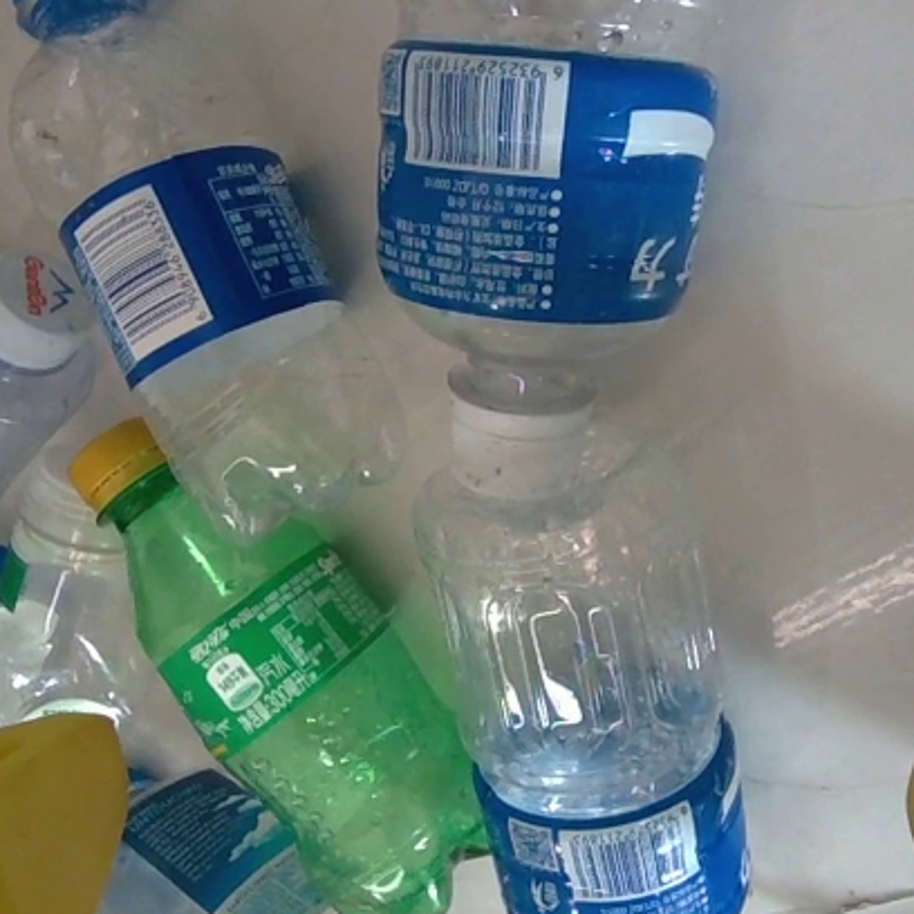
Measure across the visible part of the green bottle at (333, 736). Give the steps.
Actual size ≈ 16.0 cm
Edge pixels: (127, 424), (446, 908)
Apparent size = sqrt((446 - 127)^2 + (908 - 424)^2) = 580 px
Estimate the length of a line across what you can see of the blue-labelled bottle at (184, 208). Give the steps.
Actual size ≈ 5.4 cm
Edge pixels: (75, 263), (281, 160)
Apparent size = sqrt((281 - 75)^2 + (263 - 160)^2) = 230 px
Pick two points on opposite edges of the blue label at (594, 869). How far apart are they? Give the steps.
Actual size ≈ 5.8 cm
Edge pixels: (503, 888), (744, 839)
Apparent size = sqrt((744 - 503)^2 + (888 - 839)^2) = 246 px
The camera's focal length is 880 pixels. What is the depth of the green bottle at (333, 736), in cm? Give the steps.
Distance from the camera = focal length * actual size / apparent size = 880 * 16.0 / 580 = 24.3 cm
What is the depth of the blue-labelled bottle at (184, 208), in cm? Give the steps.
Distance from the camera = focal length * actual size / apparent size = 880 * 5.4 / 230 = 20.7 cm
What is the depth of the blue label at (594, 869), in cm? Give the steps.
Distance from the camera = focal length * actual size / apparent size = 880 * 5.8 / 246 = 20.7 cm
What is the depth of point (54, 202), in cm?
20.4
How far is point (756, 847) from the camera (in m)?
0.246
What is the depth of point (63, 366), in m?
0.258
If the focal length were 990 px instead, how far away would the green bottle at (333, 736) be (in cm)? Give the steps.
Distance from the camera = focal length * actual size / apparent size = 990 * 16.0 / 580 = 27.3 cm
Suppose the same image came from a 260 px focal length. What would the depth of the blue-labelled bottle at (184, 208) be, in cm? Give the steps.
Distance from the camera = focal length * actual size / apparent size = 260 * 5.4 / 230 = 6.1 cm
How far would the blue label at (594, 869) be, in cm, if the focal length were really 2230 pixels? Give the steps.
Distance from the camera = focal length * actual size / apparent size = 2230 * 5.8 / 246 = 52.6 cm
